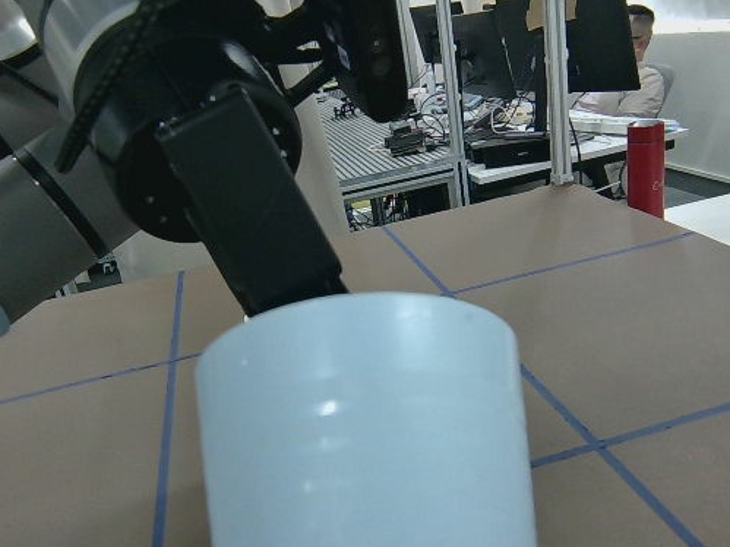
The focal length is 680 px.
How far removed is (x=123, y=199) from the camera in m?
0.290

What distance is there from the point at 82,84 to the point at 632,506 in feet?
1.601

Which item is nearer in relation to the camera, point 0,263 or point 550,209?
point 0,263

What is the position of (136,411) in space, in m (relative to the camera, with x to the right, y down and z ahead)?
(-0.276, 0.167, 0.810)

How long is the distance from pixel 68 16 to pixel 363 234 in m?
1.004

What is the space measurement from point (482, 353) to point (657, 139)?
1.170 metres

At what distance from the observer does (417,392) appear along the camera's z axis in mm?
184

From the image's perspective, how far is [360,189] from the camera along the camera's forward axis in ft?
6.279

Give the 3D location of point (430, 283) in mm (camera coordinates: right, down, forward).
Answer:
(100, 15, 1030)

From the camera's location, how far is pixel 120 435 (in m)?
0.765

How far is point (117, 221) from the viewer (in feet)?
1.231

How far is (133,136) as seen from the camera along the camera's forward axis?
27.7cm

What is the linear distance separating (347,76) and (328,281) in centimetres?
14.8

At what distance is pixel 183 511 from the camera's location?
617mm

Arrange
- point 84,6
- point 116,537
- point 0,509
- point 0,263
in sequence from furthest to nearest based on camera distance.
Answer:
point 0,509
point 116,537
point 0,263
point 84,6

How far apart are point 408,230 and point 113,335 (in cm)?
56.6

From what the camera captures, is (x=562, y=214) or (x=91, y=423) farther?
(x=562, y=214)

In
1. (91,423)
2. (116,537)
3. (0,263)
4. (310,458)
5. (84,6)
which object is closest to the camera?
(310,458)

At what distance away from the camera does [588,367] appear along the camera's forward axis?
734mm

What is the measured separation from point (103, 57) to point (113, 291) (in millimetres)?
1011

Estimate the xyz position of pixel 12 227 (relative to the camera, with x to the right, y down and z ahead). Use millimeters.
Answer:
(-186, -24, 357)

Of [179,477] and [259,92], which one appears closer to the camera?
[259,92]

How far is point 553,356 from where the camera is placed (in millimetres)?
769
